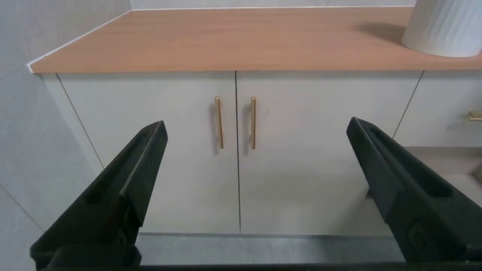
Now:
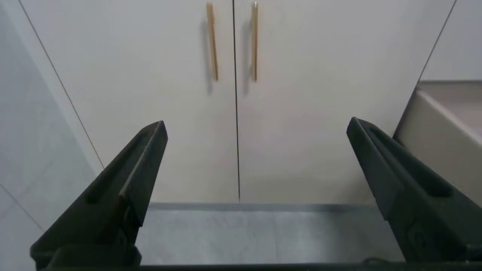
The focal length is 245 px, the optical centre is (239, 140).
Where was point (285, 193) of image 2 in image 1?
[279, 225]
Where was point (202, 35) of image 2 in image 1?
[210, 113]
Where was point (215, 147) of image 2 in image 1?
[220, 191]
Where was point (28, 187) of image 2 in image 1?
hidden
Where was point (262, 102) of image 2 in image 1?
[259, 160]
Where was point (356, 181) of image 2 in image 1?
[341, 217]
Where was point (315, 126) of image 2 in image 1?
[304, 177]
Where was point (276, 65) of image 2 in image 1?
[271, 135]
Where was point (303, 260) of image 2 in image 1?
out of view
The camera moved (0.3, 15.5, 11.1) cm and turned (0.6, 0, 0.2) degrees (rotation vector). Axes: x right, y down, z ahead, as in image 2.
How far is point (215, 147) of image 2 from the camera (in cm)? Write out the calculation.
In image 1: (220, 191)
Lens distortion: small
Corrected for the turn = (220, 191) rotated by (-0.6, 0, -0.2) degrees = (220, 194)
Shift in y = 194 - 147 = 47 px
Pixels from centre = 194 - 140 = 54 px
Depth = (focal length * move down - pixels from centre * move ahead) / shift = (245 * 15.5 - 54 * 11.1) / 47 = (3797.5 - 599.4) / 47 = 3198.1 / 47 = 68.0 cm
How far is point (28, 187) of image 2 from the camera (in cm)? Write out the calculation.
In image 1: hidden, so can't triangulate
Depth by eye ~ 53.2 cm
